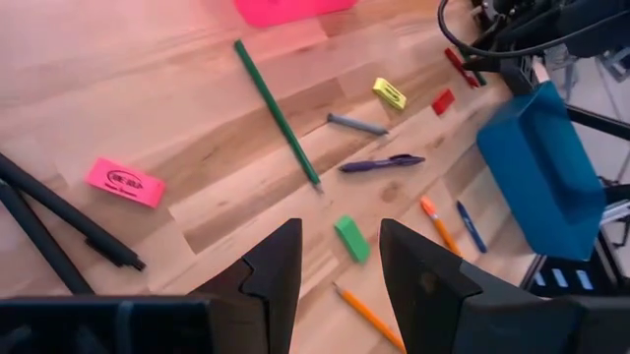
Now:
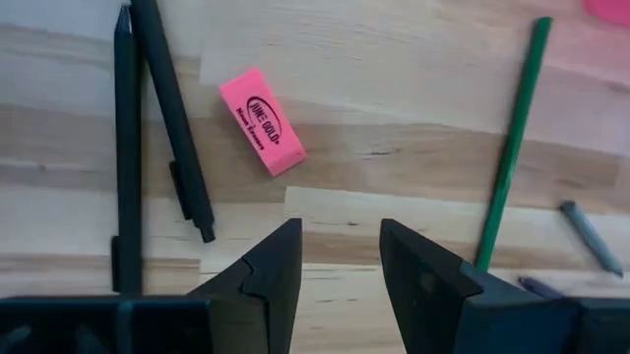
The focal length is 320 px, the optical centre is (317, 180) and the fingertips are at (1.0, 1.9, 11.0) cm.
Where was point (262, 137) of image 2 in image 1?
[131, 190]
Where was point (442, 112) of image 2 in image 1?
[223, 115]
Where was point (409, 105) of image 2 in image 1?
[202, 122]
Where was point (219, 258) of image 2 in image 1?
[157, 275]
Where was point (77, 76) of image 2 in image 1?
out of view
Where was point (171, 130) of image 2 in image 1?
[73, 222]
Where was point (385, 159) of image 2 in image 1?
[213, 157]
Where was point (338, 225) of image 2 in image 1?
[214, 210]
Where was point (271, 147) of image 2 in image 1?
[140, 192]
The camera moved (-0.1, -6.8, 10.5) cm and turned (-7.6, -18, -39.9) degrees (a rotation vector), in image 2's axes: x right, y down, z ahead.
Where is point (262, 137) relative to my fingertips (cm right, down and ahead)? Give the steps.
Match in image 1: (131, 190)
Lens distortion: small
With the camera's turn undone = (131, 190) rotated by (7.6, 18, 39.9) degrees = (284, 72)
Disparity in y = 72 - 137 = -65 px
Pixels from centre = 72 - 180 = -108 px
Depth = (focal length * move down - pixels from centre * move ahead) / disparity = (320 * (-6.8) - (-108) * 10.5) / (-65) = (-2176 - (-1134)) / (-65) = -1042 / (-65) = 16.0 cm
Right of the camera = (x - centre x) * depth / focal length = (262 - 317) * 16.0 / 320 = -2.8 cm
Down from the camera = (y - centre y) * depth / focal length = (137 - 180) * 16.0 / 320 = -2.1 cm
From the fingertips = (right, down, depth) - fingertips = (-2.8, -2.1, 16.0) - (1.0, 1.9, 11.0) = (-3.8, -4.0, 5.0) cm
Between the fingers? no
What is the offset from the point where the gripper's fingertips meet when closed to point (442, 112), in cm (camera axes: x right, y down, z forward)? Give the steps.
Match in image 1: (223, 115)
Lens distortion: small
With the camera's turn undone = (223, 115) rotated by (7.6, 18, 39.9) degrees = (396, 61)
Disparity in y = 61 - 112 = -51 px
Pixels from centre = 61 - 180 = -119 px
Depth = (focal length * move down - pixels from centre * move ahead) / disparity = (320 * (-6.8) - (-119) * 10.5) / (-51) = (-2176 - (-1249.5)) / (-51) = -926.5 / (-51) = 18.2 cm
Right of the camera = (x - centre x) * depth / focal length = (442 - 317) * 18.2 / 320 = 7.1 cm
Down from the camera = (y - centre y) * depth / focal length = (112 - 180) * 18.2 / 320 = -3.9 cm
From the fingertips = (right, down, depth) - fingertips = (7.1, -3.9, 18.2) - (1.0, 1.9, 11.0) = (6.1, -5.8, 7.2) cm
Between the fingers? no
